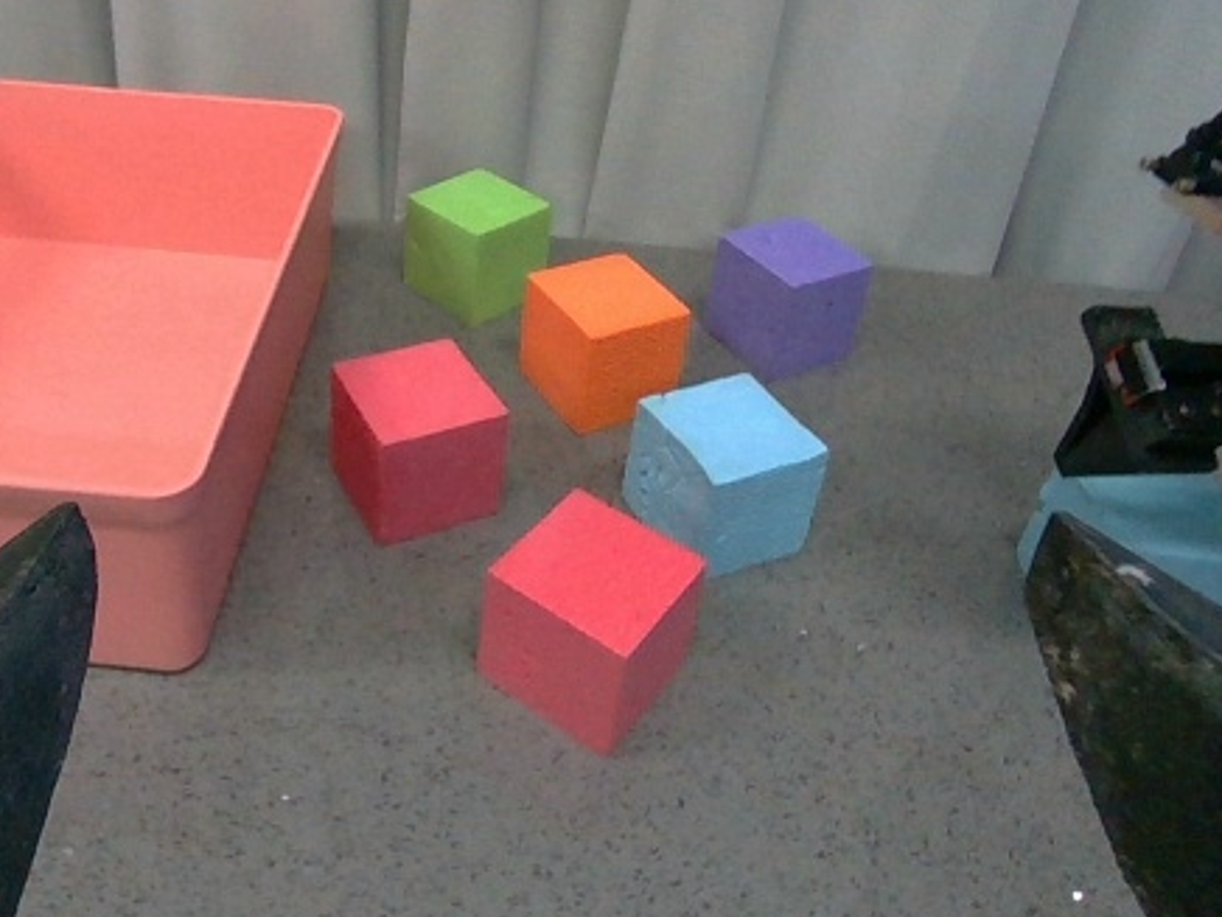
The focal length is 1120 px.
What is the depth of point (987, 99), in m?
0.649
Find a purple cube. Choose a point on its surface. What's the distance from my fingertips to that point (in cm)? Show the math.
Where the fingertips would meet: pixel (563, 548), depth ≈ 10.2 cm
Purple cube: pixel (791, 287), depth ≈ 57.7 cm
Ahead = object depth − fingertip depth = 57.7 − 10.2 = 47.5 cm
Right of the fingertips ≈ 16.6 cm
Down from the fingertips ≈ -4.8 cm
Total distance = √(ahead² + right² + down²) = √(47.5² + 16.6² + (-4.8)²) = 50.5 cm
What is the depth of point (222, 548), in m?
0.430
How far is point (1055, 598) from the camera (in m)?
0.095
